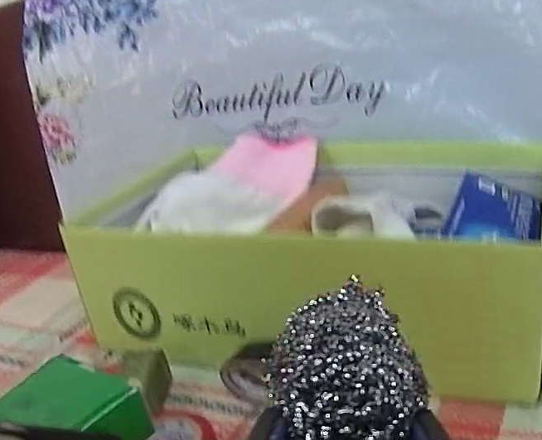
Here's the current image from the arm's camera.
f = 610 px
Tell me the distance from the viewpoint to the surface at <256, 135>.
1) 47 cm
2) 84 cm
1) 47 cm
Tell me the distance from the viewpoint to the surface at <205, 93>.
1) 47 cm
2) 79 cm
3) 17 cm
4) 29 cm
1) 47 cm
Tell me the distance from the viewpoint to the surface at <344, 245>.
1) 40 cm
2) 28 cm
2) 28 cm
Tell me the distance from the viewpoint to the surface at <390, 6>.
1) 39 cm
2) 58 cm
1) 39 cm
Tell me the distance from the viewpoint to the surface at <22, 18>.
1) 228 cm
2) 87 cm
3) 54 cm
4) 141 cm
3) 54 cm
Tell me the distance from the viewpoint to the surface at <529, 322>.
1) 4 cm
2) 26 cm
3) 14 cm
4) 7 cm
2) 26 cm
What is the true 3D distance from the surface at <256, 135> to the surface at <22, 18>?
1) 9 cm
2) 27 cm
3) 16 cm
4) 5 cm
2) 27 cm
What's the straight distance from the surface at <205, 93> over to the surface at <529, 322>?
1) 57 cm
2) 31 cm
2) 31 cm
